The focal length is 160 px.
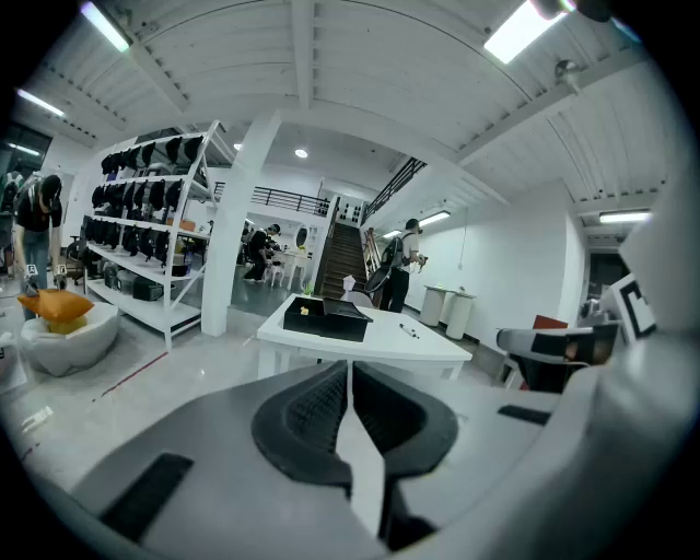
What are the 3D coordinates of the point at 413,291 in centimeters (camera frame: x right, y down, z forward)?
(189.2, 33.4, 464.7)

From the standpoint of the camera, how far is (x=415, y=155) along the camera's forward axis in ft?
6.079

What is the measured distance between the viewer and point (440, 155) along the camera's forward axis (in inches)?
67.24

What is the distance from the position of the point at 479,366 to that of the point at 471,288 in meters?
1.447

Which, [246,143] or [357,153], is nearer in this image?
[246,143]

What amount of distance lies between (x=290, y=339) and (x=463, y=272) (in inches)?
142.32

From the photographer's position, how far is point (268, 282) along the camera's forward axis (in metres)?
3.738

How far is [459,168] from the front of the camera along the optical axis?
5.891 feet

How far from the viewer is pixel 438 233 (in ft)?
13.038

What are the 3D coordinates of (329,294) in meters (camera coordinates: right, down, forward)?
(-0.468, 0.353, 3.935)

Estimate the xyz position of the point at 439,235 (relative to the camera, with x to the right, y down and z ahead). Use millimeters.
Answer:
(2346, -1162, 3939)

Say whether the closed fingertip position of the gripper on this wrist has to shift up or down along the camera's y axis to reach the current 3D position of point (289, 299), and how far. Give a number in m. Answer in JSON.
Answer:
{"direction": "down", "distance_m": 0.051}

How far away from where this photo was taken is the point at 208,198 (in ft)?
4.397

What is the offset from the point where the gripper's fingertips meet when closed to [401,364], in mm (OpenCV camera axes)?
(176, 244, 418)

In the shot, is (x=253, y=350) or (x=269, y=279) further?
(x=269, y=279)

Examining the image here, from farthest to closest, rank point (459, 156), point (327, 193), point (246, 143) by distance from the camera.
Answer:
point (327, 193), point (459, 156), point (246, 143)

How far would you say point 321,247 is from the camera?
357.1cm

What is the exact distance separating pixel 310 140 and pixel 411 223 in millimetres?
6134

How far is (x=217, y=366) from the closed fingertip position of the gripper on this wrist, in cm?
164.6

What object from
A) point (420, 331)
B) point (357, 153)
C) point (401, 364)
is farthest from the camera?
point (357, 153)

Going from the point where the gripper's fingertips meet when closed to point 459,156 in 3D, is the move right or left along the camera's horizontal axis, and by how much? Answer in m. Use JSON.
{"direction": "right", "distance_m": 1.506}

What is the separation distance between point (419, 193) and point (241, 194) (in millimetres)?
3065

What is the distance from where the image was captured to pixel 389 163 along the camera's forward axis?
6.303 metres

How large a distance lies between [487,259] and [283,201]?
7875mm

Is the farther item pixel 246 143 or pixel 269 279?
pixel 269 279

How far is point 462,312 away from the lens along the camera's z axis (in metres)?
2.425

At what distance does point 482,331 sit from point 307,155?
8722mm
